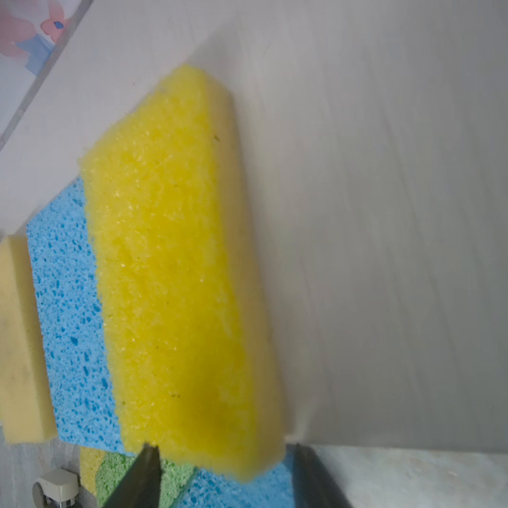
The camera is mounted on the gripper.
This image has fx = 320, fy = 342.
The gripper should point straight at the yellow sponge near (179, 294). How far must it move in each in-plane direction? left: 0.013 m, up: 0.039 m
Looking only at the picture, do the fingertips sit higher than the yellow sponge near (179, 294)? no
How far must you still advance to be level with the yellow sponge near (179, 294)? 0.028 m
